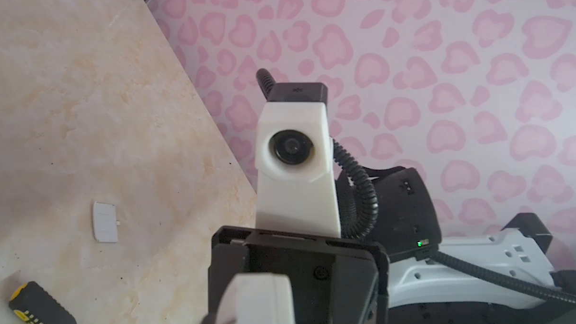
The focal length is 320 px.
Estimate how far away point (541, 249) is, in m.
0.316
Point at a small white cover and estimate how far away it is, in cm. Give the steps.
Position in the image: (104, 221)
Edges: (105, 203), (105, 242)
Apparent span = 242 - 203 = 39 px
Physical span ≈ 4.9 cm
Distance = focal length * physical span / apparent span = 320 * 4.9 / 39 = 40.2 cm
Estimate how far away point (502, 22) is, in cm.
59.8
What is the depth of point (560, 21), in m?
0.570
